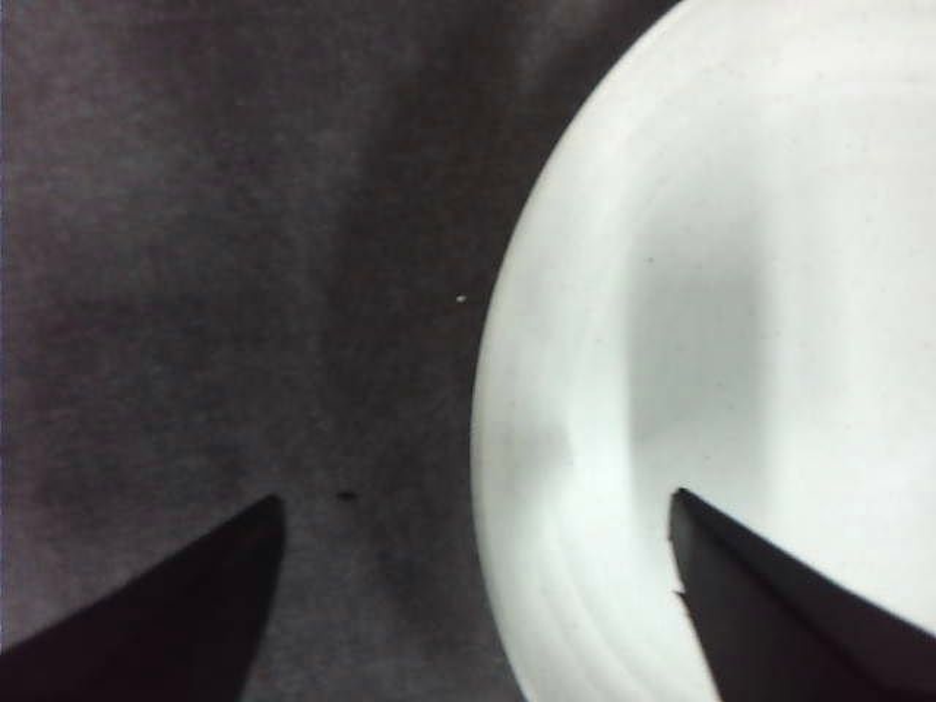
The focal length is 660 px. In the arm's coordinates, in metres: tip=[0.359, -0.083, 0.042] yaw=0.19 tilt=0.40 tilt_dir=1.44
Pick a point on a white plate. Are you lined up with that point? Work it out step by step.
White plate: pixel (761, 294)
Going straight down, the gripper lands at: (484, 511)
Gap right in the picture: about 0.064 m
Gap up in the picture: about 0.043 m
Picture right, in the arm's axes = (cos(yaw), sin(yaw)) = (cos(0.19), sin(0.19)) = (0.982, 0.189)
Picture up, in the arm's axes = (-sin(yaw), cos(yaw)) = (-0.189, 0.982)
Move = gap right * picture right + gap up * picture up = 0.064 * (0.982, 0.189) + 0.043 * (-0.189, 0.982) = (0.055, 0.054) m
Goal = tip + move = (0.359, -0.083) + (0.055, 0.054) = (0.414, -0.029) m
Distance to move = sqrt(0.055^2 + 0.054^2) = 0.077 m
Lined up (within 0.02 m)? 0.077 >= 0.02, so no
